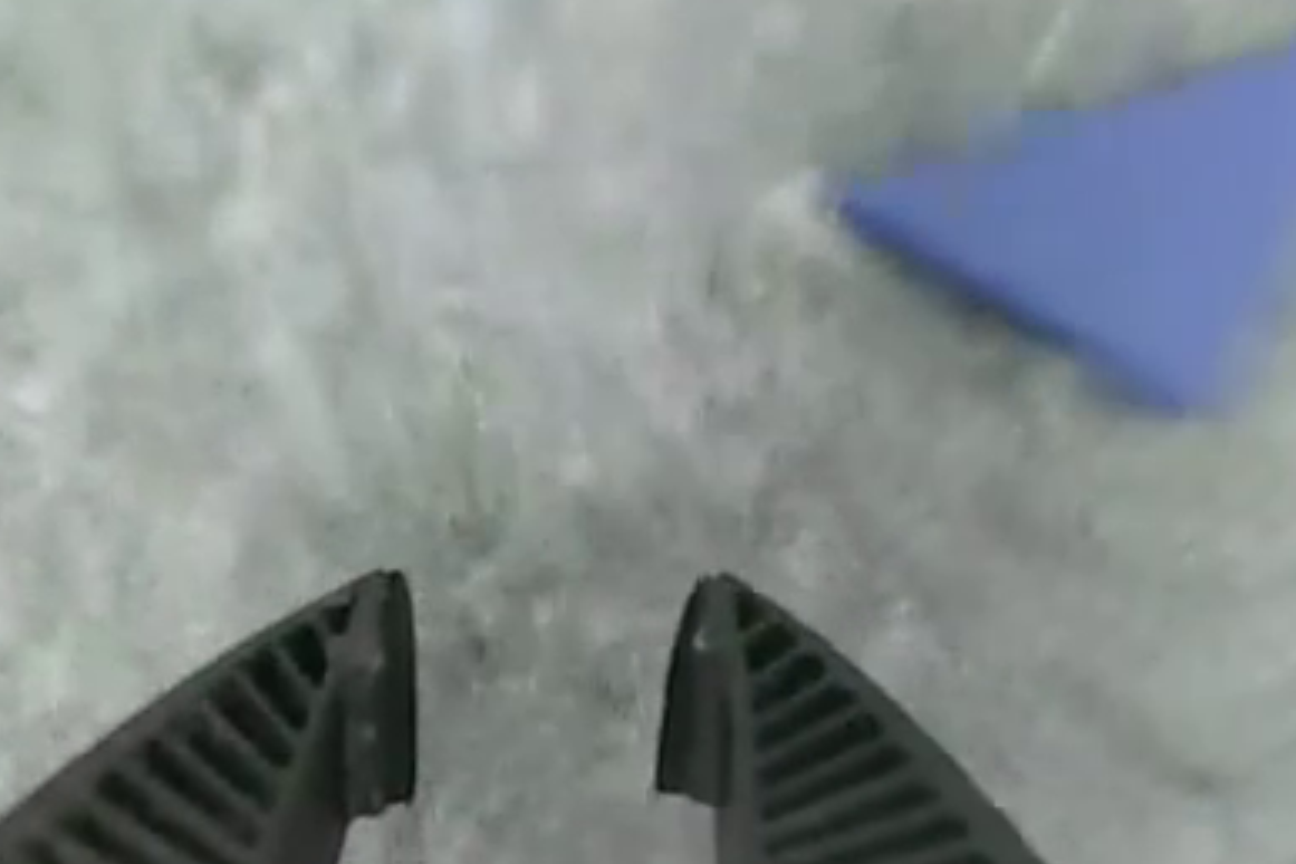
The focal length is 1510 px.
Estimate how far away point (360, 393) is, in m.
0.151
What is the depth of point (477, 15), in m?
0.155
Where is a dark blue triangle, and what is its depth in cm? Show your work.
Pixel: (1136, 226)
Opposite edges: (1119, 103), (1206, 406)
Apparent size = sqrt((1206 - 1119)^2 + (406 - 103)^2) = 315 px
Physical size: about 3.4 cm
Depth = focal length * physical size / apparent size = 1510 * 3.4 / 315 = 16.3 cm
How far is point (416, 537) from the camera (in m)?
0.151
